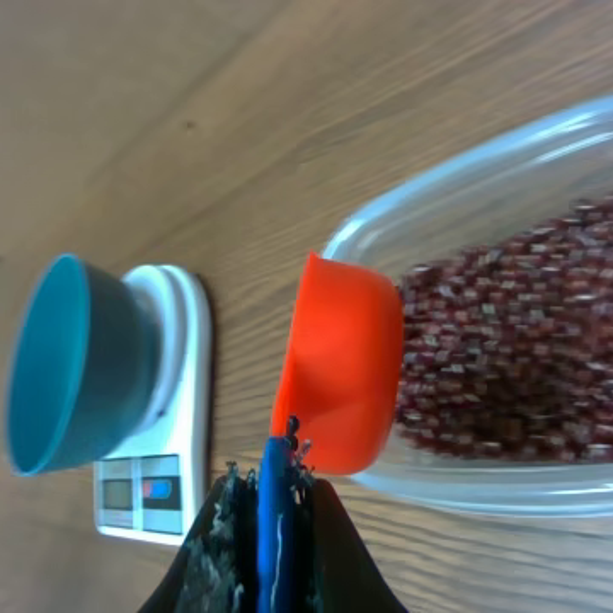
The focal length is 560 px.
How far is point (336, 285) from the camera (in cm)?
14.7
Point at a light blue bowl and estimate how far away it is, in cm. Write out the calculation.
Location: (82, 375)
Endpoints: (64, 467), (103, 271)
Apparent size = sqrt((103 - 64)**2 + (467 - 271)**2) = 200 px
Real size ~ 13.6 cm
Depth = focal length * real size / apparent size = 560 * 13.6 / 200 = 38.1 cm
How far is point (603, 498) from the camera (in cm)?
14.5
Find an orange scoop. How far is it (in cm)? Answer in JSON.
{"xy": [343, 358], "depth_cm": 13.7}
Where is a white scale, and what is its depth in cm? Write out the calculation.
Location: (150, 475)
Endpoints: (145, 540), (164, 265)
Apparent size = sqrt((164 - 145)**2 + (540 - 265)**2) = 276 px
Real size ~ 21.2 cm
Depth = focal length * real size / apparent size = 560 * 21.2 / 276 = 43.0 cm
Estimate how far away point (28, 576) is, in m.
0.62
